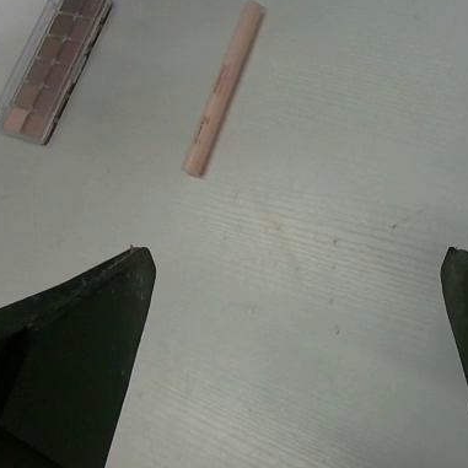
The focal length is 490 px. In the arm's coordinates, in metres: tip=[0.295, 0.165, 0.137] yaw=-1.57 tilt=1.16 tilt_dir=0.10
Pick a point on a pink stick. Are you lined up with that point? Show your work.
Pink stick: pixel (245, 33)
Spot straight below the gripper: (350, 296)
Error right in the picture ≈ -0.067 m
Error up in the picture ≈ 0.181 m
Picture right, in the arm's axes = (cos(yaw), sin(yaw)) = (cos(-1.57), sin(-1.57)) = (0.001, -1.000)
Picture up, in the arm's axes = (-sin(yaw), cos(yaw)) = (1.000, 0.001)
Move = error right × picture right + error up × picture up = -0.067 × (0.001, -1.000) + 0.181 × (1.000, 0.001) = (0.181, 0.067) m
Goal = tip + move = (0.295, 0.165) + (0.181, 0.067) = (0.476, 0.232) m
Distance to move = √(0.181² + 0.067²) = 0.193 m
Lined up (within 0.02 m)? 0.193 ≥ 0.02, so no
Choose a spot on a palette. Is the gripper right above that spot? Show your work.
Palette: pixel (43, 79)
Spot straight below the gripper: (350, 296)
Error right in the picture ≈ -0.230 m
Error up in the picture ≈ 0.166 m
Picture right, in the arm's axes = (cos(yaw), sin(yaw)) = (cos(-1.57), sin(-1.57)) = (0.001, -1.000)
Picture up, in the arm's axes = (-sin(yaw), cos(yaw)) = (1.000, 0.001)
Move = error right × picture right + error up × picture up = -0.230 × (0.001, -1.000) + 0.166 × (1.000, 0.001) = (0.166, 0.230) m
Goal = tip + move = (0.295, 0.165) + (0.166, 0.230) = (0.461, 0.395) m
Distance to move = √(0.166² + 0.230²) = 0.284 m
Lined up (within 0.02 m)? 0.284 ≥ 0.02, so no
